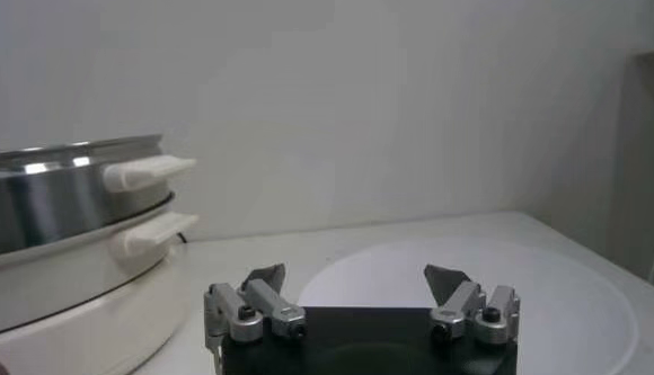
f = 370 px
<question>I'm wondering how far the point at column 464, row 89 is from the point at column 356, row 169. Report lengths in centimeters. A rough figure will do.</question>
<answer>25 cm</answer>
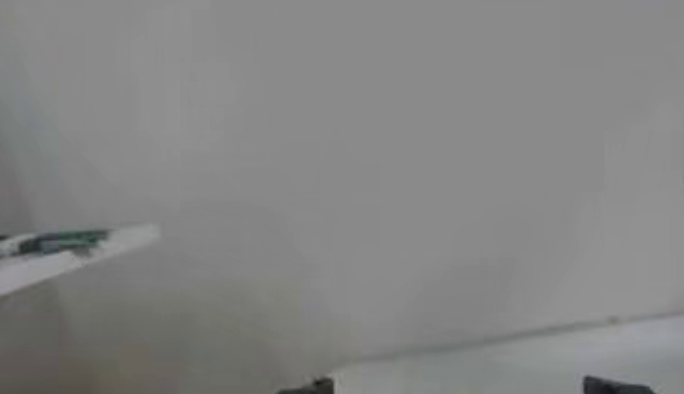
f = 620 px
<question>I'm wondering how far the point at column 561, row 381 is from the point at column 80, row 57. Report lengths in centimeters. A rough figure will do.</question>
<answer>64 cm</answer>
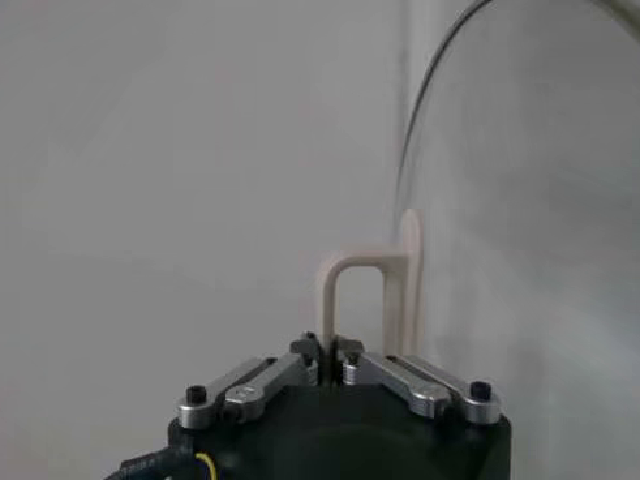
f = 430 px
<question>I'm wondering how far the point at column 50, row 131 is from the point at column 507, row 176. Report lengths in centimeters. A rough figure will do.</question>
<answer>46 cm</answer>
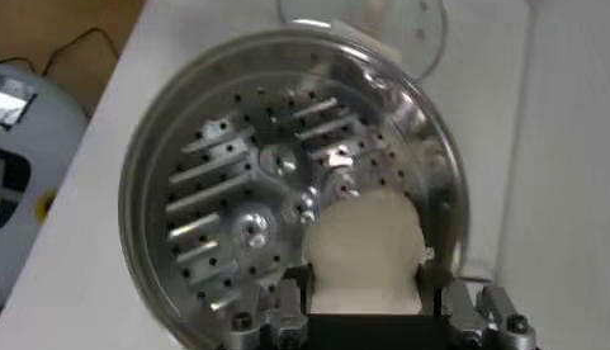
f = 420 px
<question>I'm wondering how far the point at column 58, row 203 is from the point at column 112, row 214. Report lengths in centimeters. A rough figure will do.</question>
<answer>6 cm</answer>
